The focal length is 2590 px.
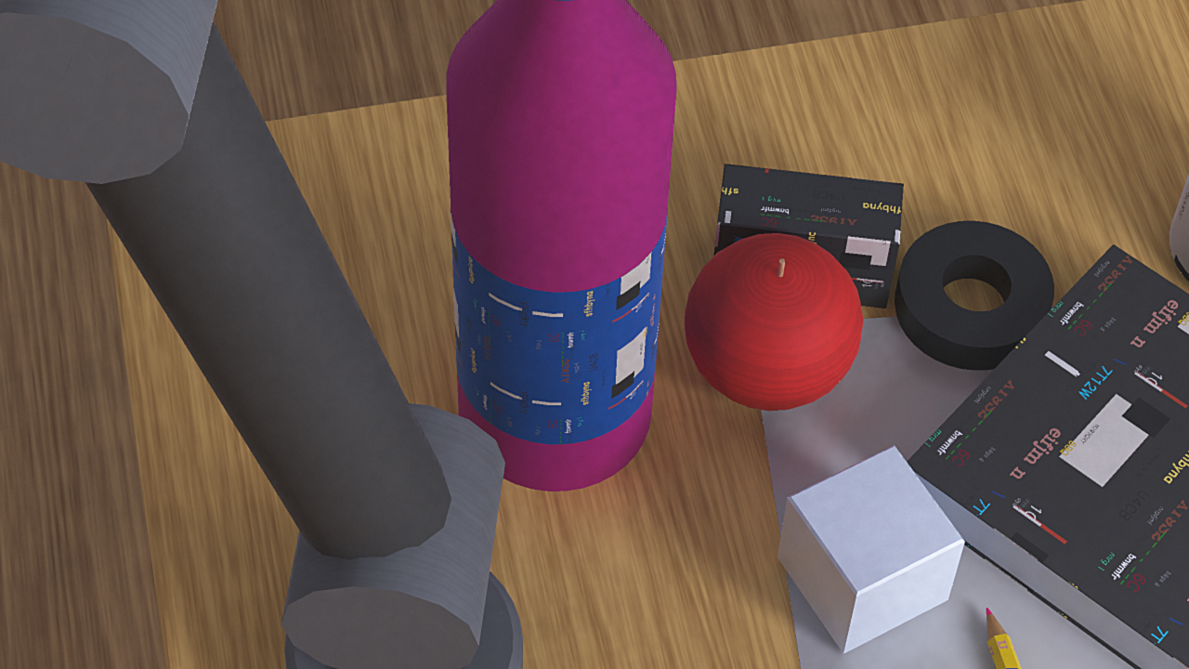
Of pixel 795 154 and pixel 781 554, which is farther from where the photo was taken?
pixel 795 154

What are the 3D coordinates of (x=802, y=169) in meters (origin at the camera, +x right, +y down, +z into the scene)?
(0.101, -0.080, 1.259)

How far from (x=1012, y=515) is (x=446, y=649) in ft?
0.90

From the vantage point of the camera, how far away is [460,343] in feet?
3.63

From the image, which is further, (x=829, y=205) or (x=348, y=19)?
(x=348, y=19)

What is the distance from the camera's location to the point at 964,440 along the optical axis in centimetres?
114.0

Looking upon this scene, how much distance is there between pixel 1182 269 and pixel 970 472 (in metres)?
0.17

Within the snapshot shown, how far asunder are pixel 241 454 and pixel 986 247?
358 millimetres

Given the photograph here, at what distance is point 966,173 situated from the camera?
1260 millimetres

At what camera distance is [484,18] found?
3.183 ft

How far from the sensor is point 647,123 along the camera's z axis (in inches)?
38.12

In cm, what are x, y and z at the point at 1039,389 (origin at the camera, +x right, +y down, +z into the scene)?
(19.9, 2.5, 115.6)

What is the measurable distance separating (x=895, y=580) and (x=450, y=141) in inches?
10.36

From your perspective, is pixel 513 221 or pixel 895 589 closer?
pixel 513 221

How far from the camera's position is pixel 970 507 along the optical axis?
1.12 m

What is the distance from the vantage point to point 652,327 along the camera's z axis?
1.09m

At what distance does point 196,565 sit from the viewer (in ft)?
3.71
